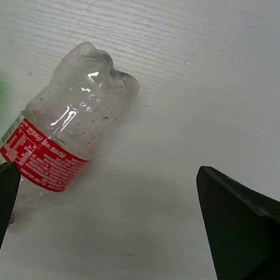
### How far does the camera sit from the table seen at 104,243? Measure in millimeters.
267 millimeters

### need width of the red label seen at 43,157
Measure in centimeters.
3.0 centimeters

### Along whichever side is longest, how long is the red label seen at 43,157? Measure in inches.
2.0 inches

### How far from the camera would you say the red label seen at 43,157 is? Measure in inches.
7.8 inches

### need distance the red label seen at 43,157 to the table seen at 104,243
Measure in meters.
0.113 meters

